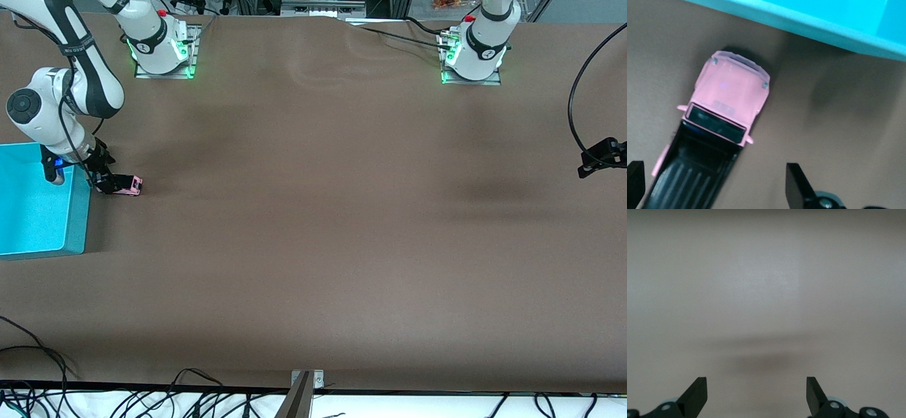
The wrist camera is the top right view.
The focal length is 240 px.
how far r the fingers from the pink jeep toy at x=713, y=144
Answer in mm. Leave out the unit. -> 18
